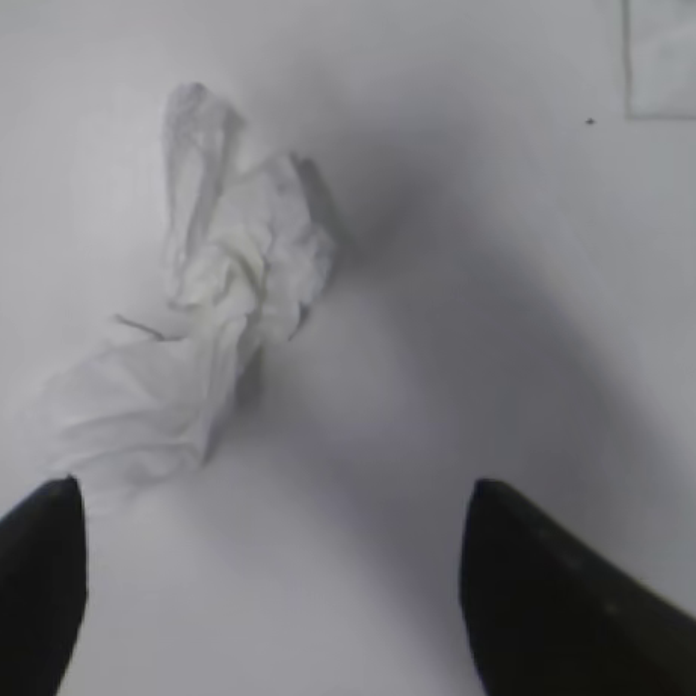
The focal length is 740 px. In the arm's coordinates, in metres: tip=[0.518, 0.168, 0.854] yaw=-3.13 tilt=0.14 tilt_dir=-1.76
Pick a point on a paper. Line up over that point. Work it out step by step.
Paper: at (130, 415)
Where the gripper would land: (256, 389)
Offset right in the picture ≈ -0.035 m
Offset up in the picture ≈ -0.006 m
Picture right, in the arm's axes = (cos(yaw), sin(yaw)) = (cos(-3.13), sin(-3.13)) = (-1.000, -0.012)
Picture up, in the arm's axes = (-sin(yaw), cos(yaw)) = (0.012, -1.000)
Move = offset right × picture right + offset up × picture up = -0.035 × (-1.000, -0.012) + (-0.006) × (0.012, -1.000) = (0.035, 0.006) m
New position = tip + move = (0.518, 0.168) + (0.035, 0.006) = (0.553, 0.174) m
Distance to move = √(0.035² + 0.006²) = 0.036 m
Lined up before moving (within 0.02 m)? 0.036 ≥ 0.02, so no
